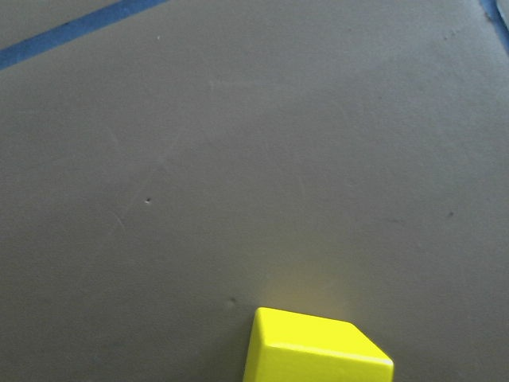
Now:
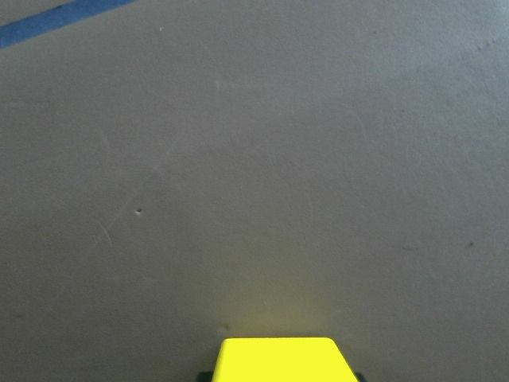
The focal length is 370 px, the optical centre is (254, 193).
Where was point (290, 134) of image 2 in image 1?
[280, 124]
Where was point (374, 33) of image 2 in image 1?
[350, 30]
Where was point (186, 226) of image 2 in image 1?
[191, 211]
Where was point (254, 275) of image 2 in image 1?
[256, 253]
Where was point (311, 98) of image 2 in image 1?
[297, 91]
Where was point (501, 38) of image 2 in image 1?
[464, 28]
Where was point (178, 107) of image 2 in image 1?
[178, 106]
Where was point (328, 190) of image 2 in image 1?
[318, 172]
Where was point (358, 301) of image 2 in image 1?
[351, 271]
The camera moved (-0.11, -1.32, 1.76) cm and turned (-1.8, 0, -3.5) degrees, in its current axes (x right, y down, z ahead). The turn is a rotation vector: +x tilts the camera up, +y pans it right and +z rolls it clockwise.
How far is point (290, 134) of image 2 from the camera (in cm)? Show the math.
Match in image 1: (280, 124)
Lens distortion: small
Without the rotation = (280, 124) rotated by (1.8, 0, 3.5) degrees = (285, 114)
Shift in y = 114 - 134 = -20 px
Pixels from centre = 114 - 193 = -79 px
Depth = (focal length * move down - pixels from centre * move ahead) / shift = (370 * (-1.32) - (-79) * 1.76) / (-20) = (-488.4 - (-139.04)) / (-20) = -349.36 / (-20) = 17.5 cm
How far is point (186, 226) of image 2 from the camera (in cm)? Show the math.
Match in image 1: (191, 211)
Lens distortion: small
Without the rotation = (191, 211) rotated by (1.8, 0, 3.5) degrees = (190, 195)
Shift in y = 195 - 226 = -31 px
Pixels from centre = 195 - 193 = 2 px
Depth = (focal length * move down - pixels from centre * move ahead) / shift = (370 * (-1.32) - 2 * 1.76) / (-31) = (-488.4 - 3.52) / (-31) = -491.92 / (-31) = 15.9 cm
